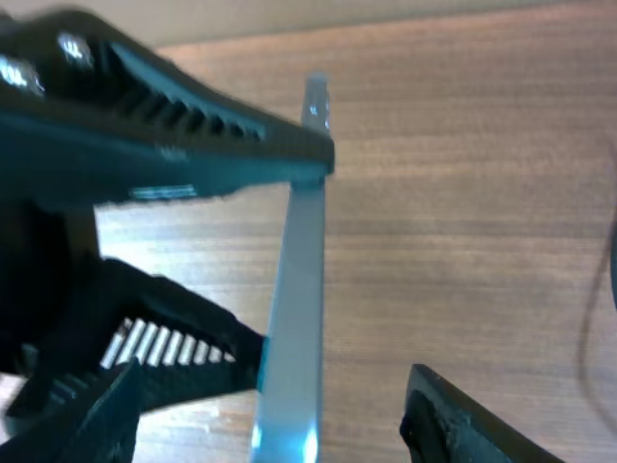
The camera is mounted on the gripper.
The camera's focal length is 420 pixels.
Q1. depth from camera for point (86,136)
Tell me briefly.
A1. Along the camera's viewing axis, point (86,136) is 7.0 cm out.

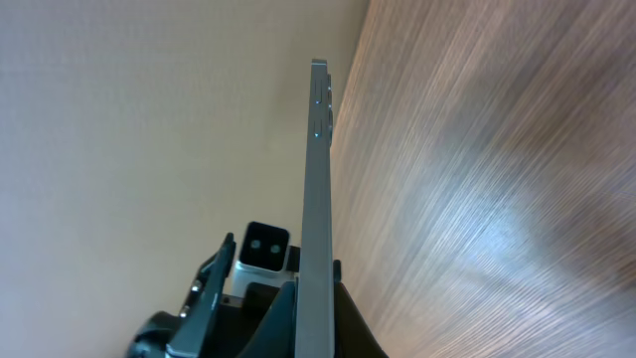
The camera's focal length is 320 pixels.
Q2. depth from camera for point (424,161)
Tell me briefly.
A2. Along the camera's viewing axis, point (424,161) is 40.0 cm out.

